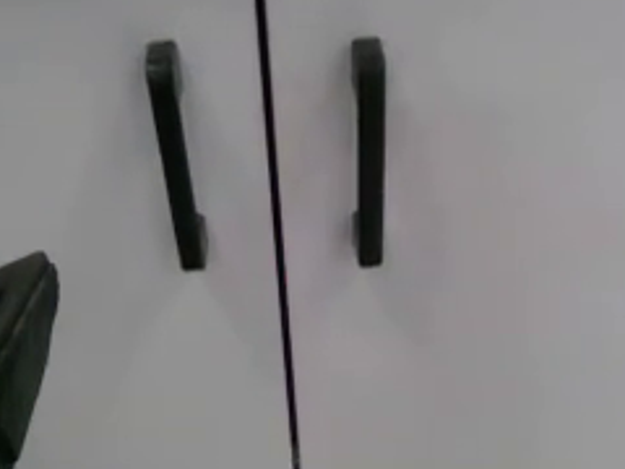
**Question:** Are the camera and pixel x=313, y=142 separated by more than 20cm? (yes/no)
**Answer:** yes

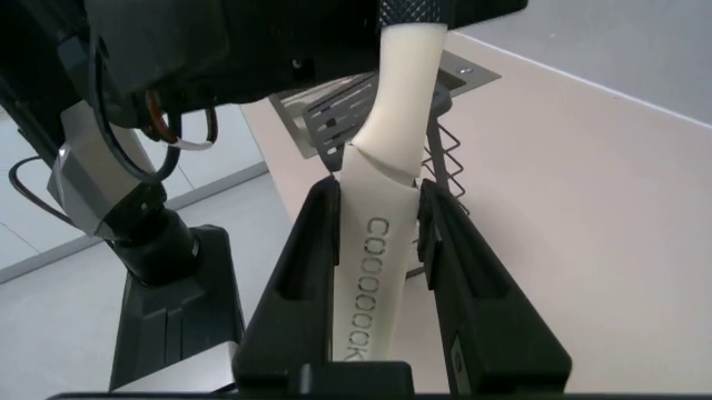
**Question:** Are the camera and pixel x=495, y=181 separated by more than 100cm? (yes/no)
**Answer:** no

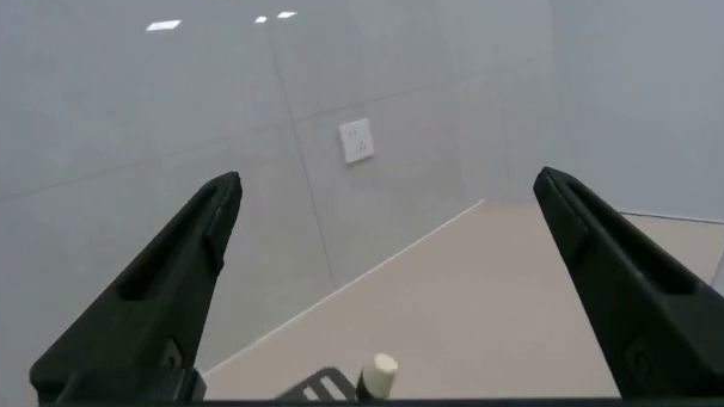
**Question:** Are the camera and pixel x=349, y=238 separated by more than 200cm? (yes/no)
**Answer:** no

